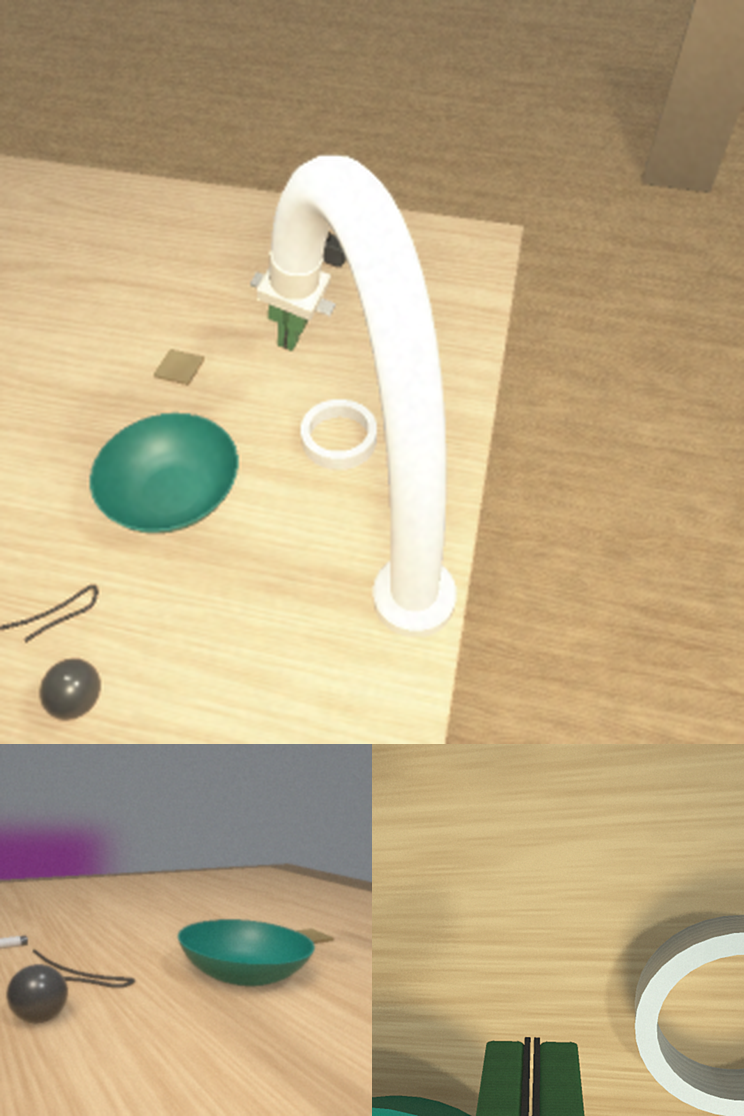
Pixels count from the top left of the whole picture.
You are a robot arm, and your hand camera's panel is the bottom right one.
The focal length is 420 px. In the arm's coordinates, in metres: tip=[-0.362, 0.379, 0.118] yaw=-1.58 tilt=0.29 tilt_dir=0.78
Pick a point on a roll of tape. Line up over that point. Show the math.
Roll of tape: at (686, 1072)
Going straight down, the gripper lands at: (583, 923)
Offset right in the image ≈ 0.059 m
Offset up in the image ≈ -0.068 m
Image right, in the arm's axes = (cos(yaw), sin(yaw)) = (cos(-1.58), sin(-1.58)) = (-0.009, -1.000)
Image up, in the arm's axes = (-sin(yaw), cos(yaw)) = (1.000, -0.009)
Move = offset right × image right + offset up × image up = 0.059 × (-0.009, -1.000) + (-0.068) × (1.000, -0.009) = (-0.069, -0.058) m
Target = tip + move = (-0.362, 0.379) + (-0.069, -0.058) = (-0.431, 0.321) m
Length of the move = √((-0.069)² + (-0.058)²) = 0.090 m
Lined up before the move (within 0.02 m)? 0.090 ≥ 0.02, so no
